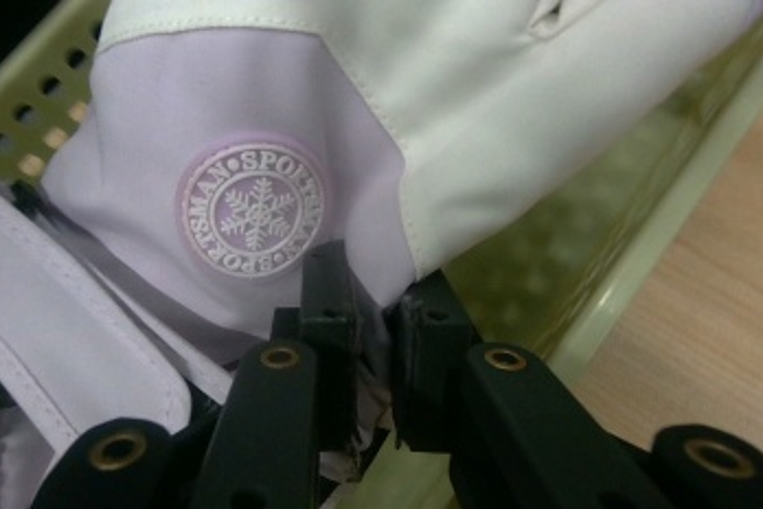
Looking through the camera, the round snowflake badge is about 9cm away.
